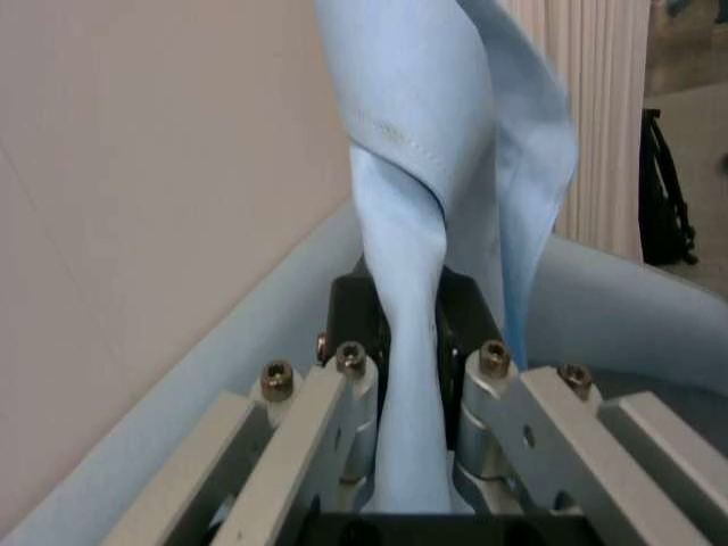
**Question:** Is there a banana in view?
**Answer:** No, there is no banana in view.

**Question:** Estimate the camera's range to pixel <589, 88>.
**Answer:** About 1020 millimeters.

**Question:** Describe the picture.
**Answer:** A metal gripper with black fingers holds up a twisted light blue cloth in front of a plain beige surface, with a black bag-like item in the background.

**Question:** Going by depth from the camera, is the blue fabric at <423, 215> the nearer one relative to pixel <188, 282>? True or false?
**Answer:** True.

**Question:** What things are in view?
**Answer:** Light blue cloth, gripper, screws, beige surface, pale blue-grey rim, ridged pale panel, black bag-like item.

